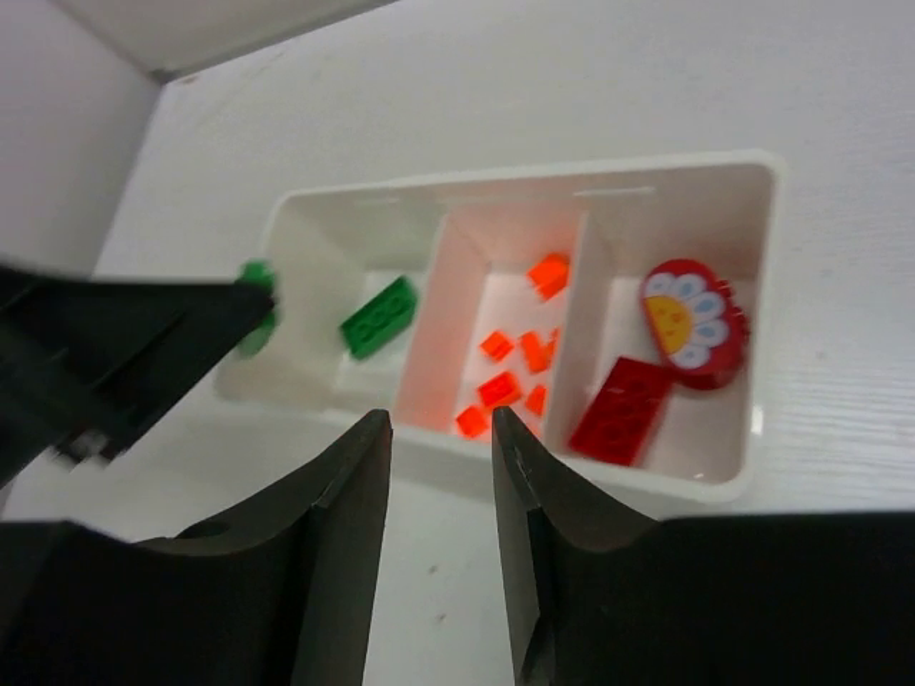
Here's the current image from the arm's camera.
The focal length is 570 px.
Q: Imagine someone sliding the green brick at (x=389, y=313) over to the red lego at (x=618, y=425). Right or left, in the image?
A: right
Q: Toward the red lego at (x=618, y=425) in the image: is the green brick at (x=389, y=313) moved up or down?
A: down
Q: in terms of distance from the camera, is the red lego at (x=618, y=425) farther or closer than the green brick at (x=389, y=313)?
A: closer
